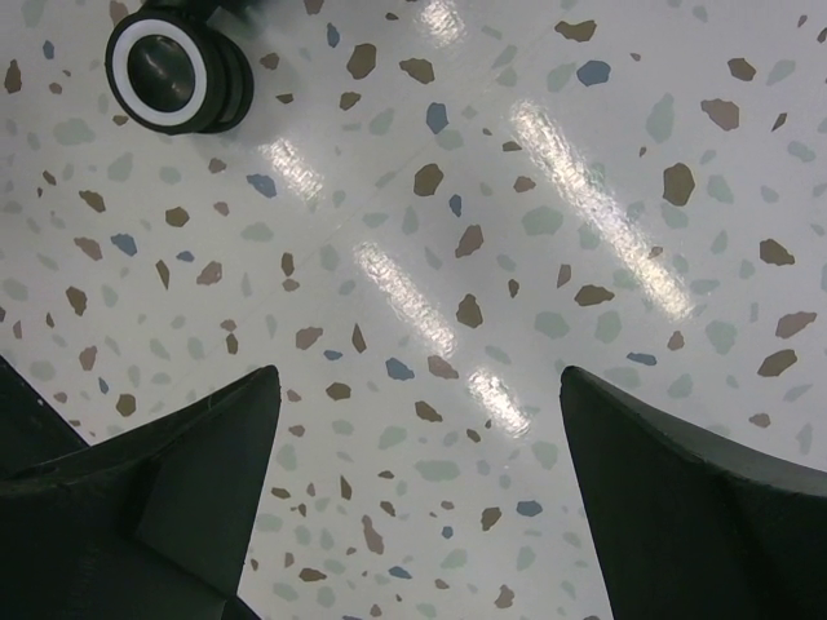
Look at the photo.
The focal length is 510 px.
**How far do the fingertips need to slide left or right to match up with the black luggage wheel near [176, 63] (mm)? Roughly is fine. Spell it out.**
One hundred sixteen millimetres left.

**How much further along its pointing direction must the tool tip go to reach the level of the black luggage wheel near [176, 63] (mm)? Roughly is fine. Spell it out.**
One hundred sixty-three millimetres.

